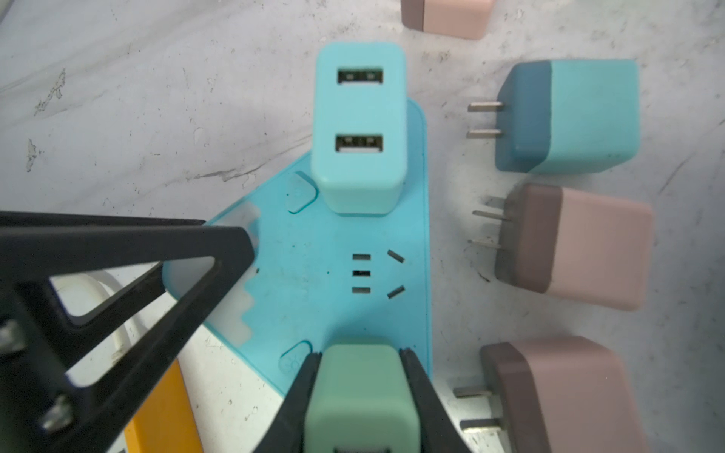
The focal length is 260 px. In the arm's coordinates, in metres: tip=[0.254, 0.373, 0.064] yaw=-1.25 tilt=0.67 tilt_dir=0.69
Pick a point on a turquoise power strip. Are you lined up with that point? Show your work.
Turquoise power strip: pixel (336, 280)
Going straight down, the gripper lands at: (378, 332)
Error right in the picture ≈ -0.010 m
Error up in the picture ≈ 0.028 m
Picture right, in the arm's axes = (cos(yaw), sin(yaw)) = (cos(-1.25), sin(-1.25)) = (0.315, -0.949)
Picture up, in the arm's axes = (-sin(yaw), cos(yaw)) = (0.949, 0.315)
Move = error right · picture right + error up · picture up = -0.010 · (0.315, -0.949) + 0.028 · (0.949, 0.315) = (0.023, 0.018) m
New position = tip + move = (0.254, 0.373) + (0.023, 0.018) = (0.277, 0.391) m
Distance to move = √(0.023² + 0.018²) = 0.029 m
Lined up (within 0.02 m)? 0.029 ≥ 0.02, so no
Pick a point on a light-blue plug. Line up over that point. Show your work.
Light-blue plug: pixel (361, 96)
Going straight down, the gripper lands at: (378, 332)
Error right in the picture ≈ 0.012 m, after correcting for the viewing angle (in raw pixels, the point is left of the landing spot)
Error up in the picture ≈ 0.076 m
Picture right, in the arm's axes = (cos(yaw), sin(yaw)) = (cos(-1.25), sin(-1.25)) = (0.315, -0.949)
Picture up, in the arm's axes = (-sin(yaw), cos(yaw)) = (0.949, 0.315)
Move = error right · picture right + error up · picture up = 0.012 · (0.315, -0.949) + 0.076 · (0.949, 0.315) = (0.076, 0.013) m
New position = tip + move = (0.254, 0.373) + (0.076, 0.013) = (0.330, 0.386) m
Distance to move = √(0.076² + 0.013²) = 0.077 m
Lined up before moving (within 0.02 m)? 0.077 ≥ 0.02, so no
